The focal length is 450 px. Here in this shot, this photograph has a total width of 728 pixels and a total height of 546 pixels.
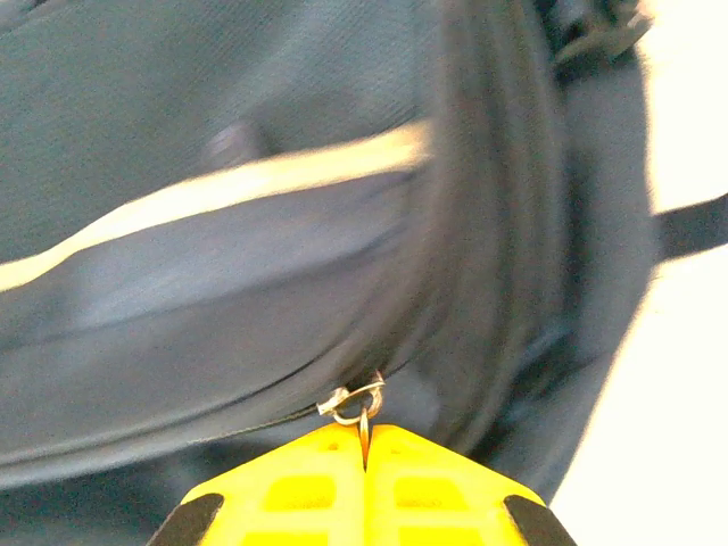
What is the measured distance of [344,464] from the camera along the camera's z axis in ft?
0.24

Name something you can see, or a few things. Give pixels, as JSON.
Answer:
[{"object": "small metal ring", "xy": [355, 400]}]

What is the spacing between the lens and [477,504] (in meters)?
0.06

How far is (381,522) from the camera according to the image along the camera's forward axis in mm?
58

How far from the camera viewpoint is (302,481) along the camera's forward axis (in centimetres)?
7.1

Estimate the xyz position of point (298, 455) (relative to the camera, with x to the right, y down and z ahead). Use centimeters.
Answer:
(-1.1, 3.0, 7.6)

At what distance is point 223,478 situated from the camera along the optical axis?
6.9 centimetres

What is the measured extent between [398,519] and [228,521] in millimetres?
22

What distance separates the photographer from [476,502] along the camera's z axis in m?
0.06

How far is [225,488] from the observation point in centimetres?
6.5

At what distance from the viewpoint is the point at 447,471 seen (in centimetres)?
7.1

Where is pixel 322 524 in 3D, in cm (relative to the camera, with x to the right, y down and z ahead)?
(-0.5, 3.2, 5.7)
